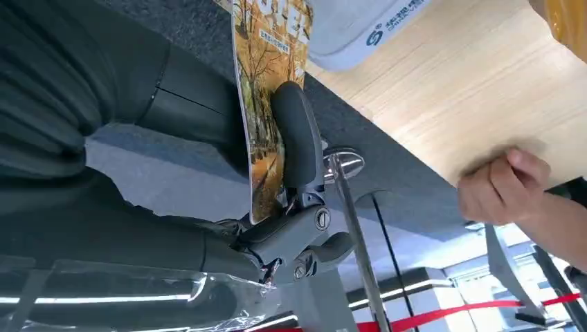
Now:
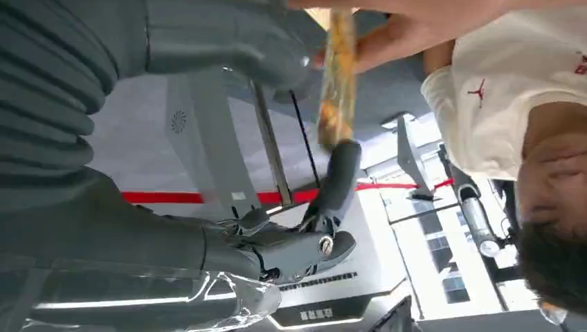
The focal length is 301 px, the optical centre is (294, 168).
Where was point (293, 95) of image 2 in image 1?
[375, 201]
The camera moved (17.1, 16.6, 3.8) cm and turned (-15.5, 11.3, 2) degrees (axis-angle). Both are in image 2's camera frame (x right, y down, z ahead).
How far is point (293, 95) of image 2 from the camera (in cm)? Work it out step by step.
Match in image 1: (375, 201)
Lens distortion: small
Corrected for the turn = (375, 201) rotated by (15.5, -11.3, -2) degrees = (314, 117)
Parallax in y = 117 - 95 = 22 px
Pixels from centre = 117 - 168 = -51 px
Depth = (focal length × move down - pixels from centre × move ahead) / parallax = (301 × 16.6 - (-51) × 3.8) / 22 = (4996.6 - (-193.8)) / 22 = 5190.4 / 22 = 235.9 cm
